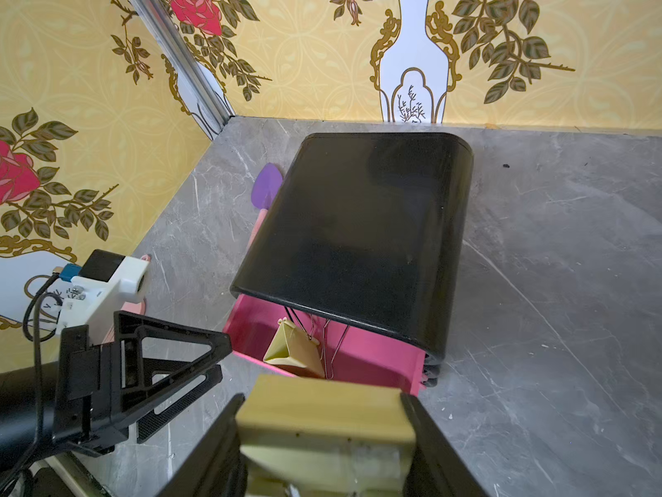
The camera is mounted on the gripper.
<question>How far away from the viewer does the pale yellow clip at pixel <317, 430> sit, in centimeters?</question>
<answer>7.7 cm</answer>
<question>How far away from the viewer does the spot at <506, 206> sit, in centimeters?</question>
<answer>43.2 cm</answer>
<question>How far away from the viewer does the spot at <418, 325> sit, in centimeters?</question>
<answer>19.8 cm</answer>
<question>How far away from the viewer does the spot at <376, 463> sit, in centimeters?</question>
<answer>7.8 cm</answer>
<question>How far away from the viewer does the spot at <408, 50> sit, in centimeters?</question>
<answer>48.9 cm</answer>
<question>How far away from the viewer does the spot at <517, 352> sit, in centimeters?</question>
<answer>33.5 cm</answer>
